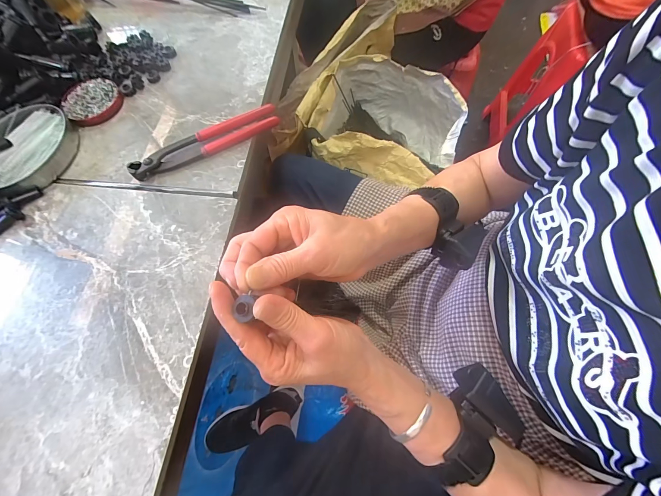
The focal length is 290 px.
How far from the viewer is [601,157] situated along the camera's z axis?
8.24 inches

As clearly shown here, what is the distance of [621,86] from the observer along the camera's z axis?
19.3cm

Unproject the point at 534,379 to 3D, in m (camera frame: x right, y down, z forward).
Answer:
(0.179, 0.115, 0.252)

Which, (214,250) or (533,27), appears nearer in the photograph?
(214,250)

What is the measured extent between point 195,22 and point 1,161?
14.19 inches

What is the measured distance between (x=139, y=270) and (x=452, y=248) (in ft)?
1.125

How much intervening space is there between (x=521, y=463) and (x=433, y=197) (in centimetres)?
25.9

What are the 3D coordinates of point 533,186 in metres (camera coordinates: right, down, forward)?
(0.205, -0.062, 0.292)

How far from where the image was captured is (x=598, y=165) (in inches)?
8.23

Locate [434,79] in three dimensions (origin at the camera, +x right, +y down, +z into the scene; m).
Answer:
(0.227, -0.367, 0.629)

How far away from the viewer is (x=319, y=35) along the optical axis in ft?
2.717

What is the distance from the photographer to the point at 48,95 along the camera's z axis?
407 millimetres

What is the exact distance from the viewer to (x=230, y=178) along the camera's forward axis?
1.222 feet

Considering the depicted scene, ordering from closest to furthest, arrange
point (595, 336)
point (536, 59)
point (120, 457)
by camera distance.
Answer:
point (595, 336), point (120, 457), point (536, 59)

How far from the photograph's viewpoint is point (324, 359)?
21.5 centimetres

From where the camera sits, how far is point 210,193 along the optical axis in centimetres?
36.5

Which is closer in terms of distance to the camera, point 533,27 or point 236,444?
point 236,444

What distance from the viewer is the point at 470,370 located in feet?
0.889

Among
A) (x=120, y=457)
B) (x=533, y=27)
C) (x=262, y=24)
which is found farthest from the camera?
(x=533, y=27)

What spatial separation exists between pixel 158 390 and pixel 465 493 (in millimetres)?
290

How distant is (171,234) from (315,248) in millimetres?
217

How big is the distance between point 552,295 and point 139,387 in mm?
388
